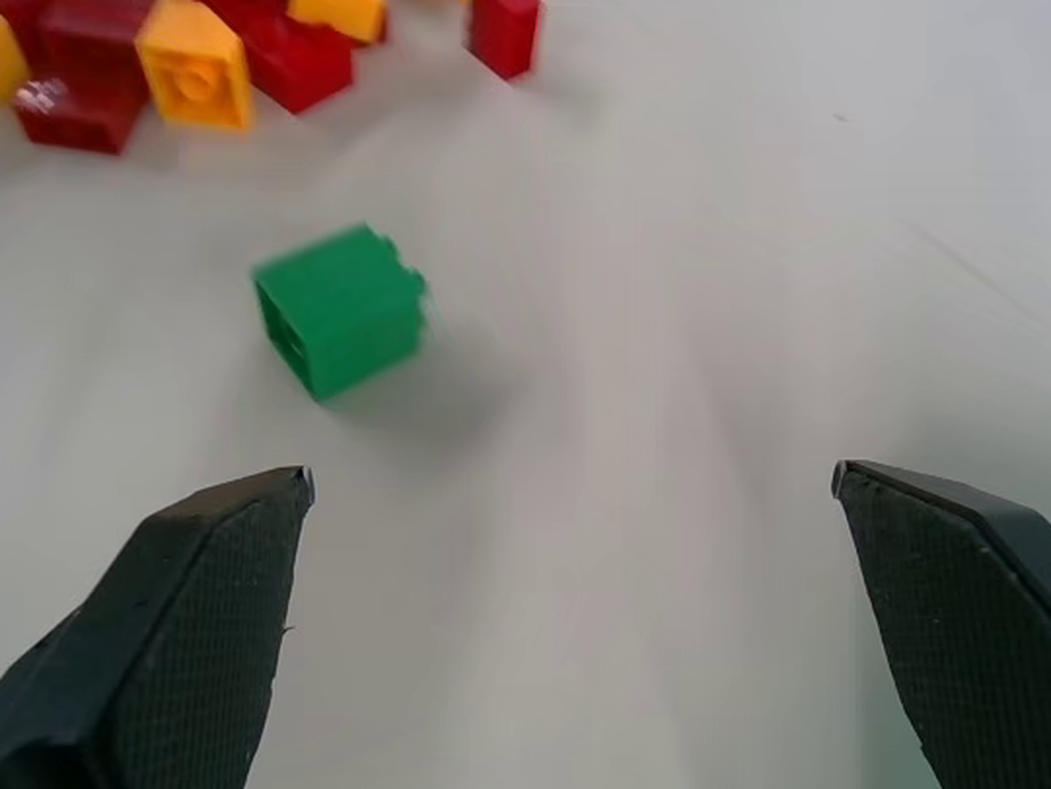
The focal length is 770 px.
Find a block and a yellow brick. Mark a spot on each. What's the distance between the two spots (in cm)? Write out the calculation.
Block: at (339, 300), depth ≈ 20.7 cm
Yellow brick: at (191, 55), depth ≈ 24.5 cm
Offset in the image plane ≈ 10.4 cm
Depth offset = 24.5 - 20.7 = 3.8 cm
Straight-line distance = √(offset in the image plane² + depth offset²) = √(10.4² + 3.8²) = 11.1 cm
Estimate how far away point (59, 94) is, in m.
0.25
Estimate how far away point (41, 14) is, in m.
0.25
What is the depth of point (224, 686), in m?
0.07
